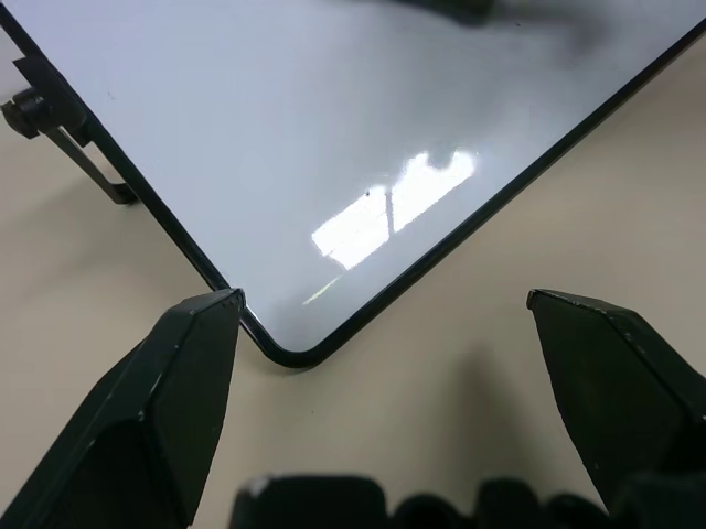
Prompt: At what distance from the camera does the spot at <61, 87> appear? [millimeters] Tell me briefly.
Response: From the viewpoint of this photo, the spot at <61, 87> is 146mm away.

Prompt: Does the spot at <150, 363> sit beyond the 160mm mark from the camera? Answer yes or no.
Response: no

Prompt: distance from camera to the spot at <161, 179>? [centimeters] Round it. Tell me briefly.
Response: The range from the camera to the spot at <161, 179> is 14cm.

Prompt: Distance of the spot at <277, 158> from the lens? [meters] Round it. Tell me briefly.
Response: The distance between the lens and the spot at <277, 158> is 0.15m.

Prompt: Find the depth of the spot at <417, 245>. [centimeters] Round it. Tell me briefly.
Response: Looking through the camera, the spot at <417, 245> is about 14cm away.

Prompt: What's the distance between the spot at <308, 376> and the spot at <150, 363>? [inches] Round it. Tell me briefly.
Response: A string stretched from the spot at <308, 376> to the spot at <150, 363> would measure 3in.

